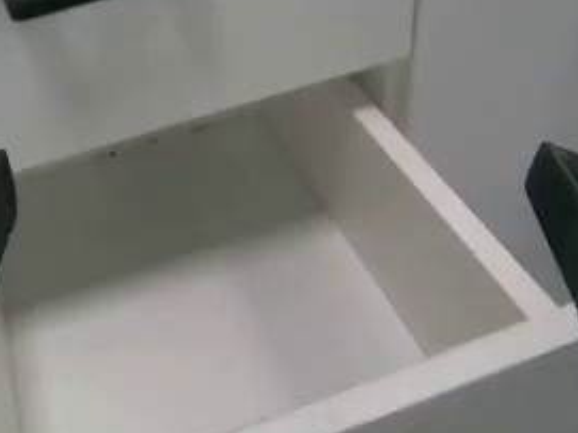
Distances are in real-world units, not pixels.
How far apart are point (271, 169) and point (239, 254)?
4.14 inches

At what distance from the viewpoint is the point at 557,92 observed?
562mm

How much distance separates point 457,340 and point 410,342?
0.243 feet

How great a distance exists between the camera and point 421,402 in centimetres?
30.7

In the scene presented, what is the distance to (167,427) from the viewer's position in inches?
18.71

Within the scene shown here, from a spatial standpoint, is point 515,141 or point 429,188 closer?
point 429,188

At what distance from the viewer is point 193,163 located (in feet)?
2.201

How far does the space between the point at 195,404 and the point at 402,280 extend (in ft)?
0.543

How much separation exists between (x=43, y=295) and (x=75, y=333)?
0.052 m

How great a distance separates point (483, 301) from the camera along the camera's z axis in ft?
1.296

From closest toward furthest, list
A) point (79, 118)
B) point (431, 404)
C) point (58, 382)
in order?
point (431, 404), point (79, 118), point (58, 382)

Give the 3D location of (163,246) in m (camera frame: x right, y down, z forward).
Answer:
(-0.110, 0.025, 0.598)

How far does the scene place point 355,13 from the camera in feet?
1.434

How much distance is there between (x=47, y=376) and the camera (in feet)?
1.661

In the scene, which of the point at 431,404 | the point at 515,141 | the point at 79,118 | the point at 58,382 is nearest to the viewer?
the point at 431,404

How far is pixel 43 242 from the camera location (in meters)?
0.605

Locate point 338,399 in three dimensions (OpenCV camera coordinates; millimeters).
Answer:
(19, 77, 304)

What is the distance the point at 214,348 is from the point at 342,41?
0.236 m

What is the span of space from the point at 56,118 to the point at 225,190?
0.259 meters

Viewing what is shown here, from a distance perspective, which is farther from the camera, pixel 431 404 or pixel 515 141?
pixel 515 141

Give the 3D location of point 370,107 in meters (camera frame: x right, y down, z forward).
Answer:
(0.052, -0.074, 0.488)

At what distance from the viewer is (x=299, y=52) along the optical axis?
1.435ft

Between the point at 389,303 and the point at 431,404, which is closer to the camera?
the point at 431,404
